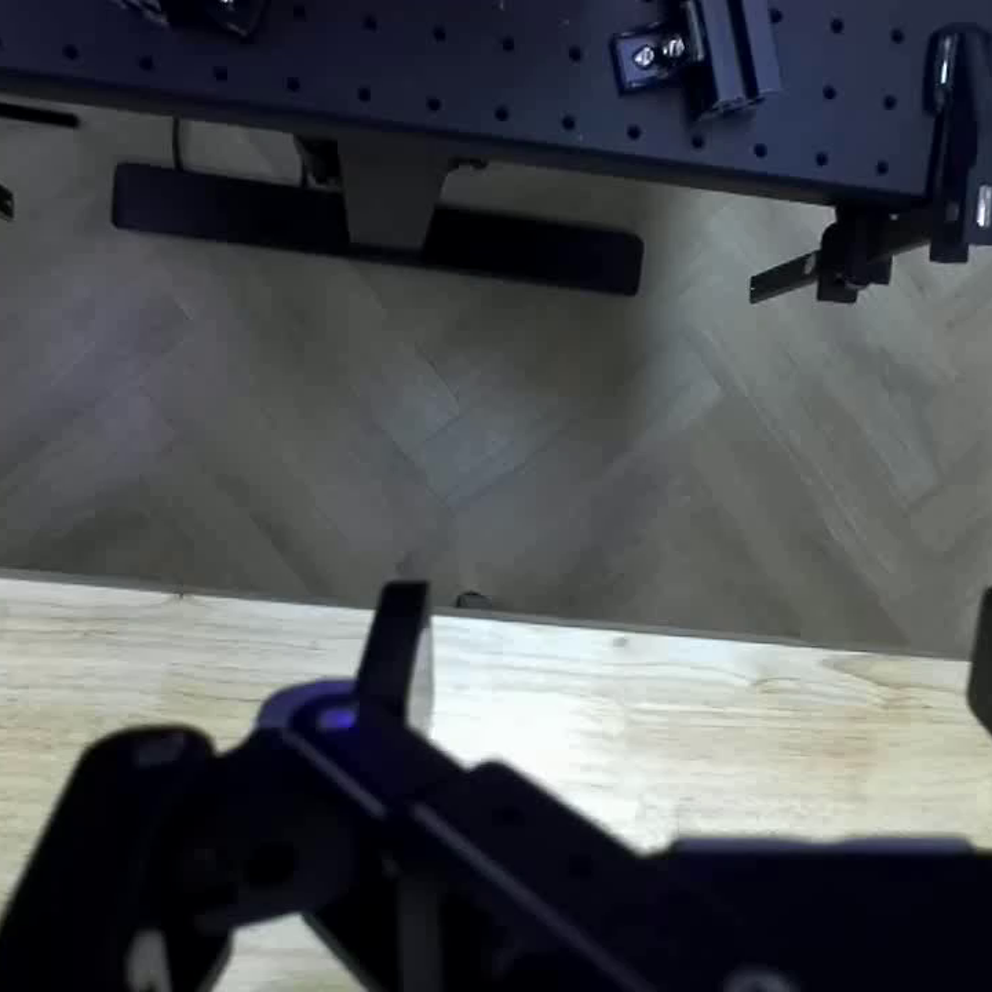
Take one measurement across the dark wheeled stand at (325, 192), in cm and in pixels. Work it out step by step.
Physical size ≈ 60.1 cm
Opposite edges: (123, 165), (624, 232)
Size in pixels = √((624 - 123)² + (232 - 165)²) = 505 px
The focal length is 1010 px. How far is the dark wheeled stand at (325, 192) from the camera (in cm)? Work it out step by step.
Depth = focal length · physical size / size in pixels = 1010 · 60.1 / 505 = 120.2 cm
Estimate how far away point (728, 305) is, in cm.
132.0
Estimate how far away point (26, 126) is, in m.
1.175
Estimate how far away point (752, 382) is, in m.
1.332
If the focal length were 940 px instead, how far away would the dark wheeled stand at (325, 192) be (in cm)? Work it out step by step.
Depth = focal length · physical size / size in pixels = 940 · 60.1 / 505 = 111.9 cm
